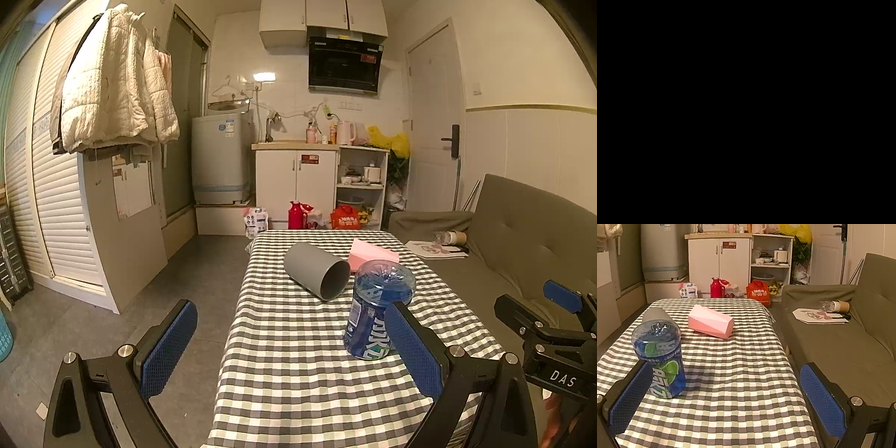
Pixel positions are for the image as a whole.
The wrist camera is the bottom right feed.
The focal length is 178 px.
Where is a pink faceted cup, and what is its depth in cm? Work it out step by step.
Location: (711, 321)
Endpoints: (688, 314), (732, 329)
Span in pixels = √((732 - 688)² + (329 - 314)²) = 46 px
Real span ≈ 10.7 cm
Distance = focal length · real span / span in pixels = 178 · 10.7 / 46 = 41.4 cm
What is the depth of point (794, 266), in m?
2.12
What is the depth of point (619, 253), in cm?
148.2
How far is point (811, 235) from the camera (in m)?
1.90
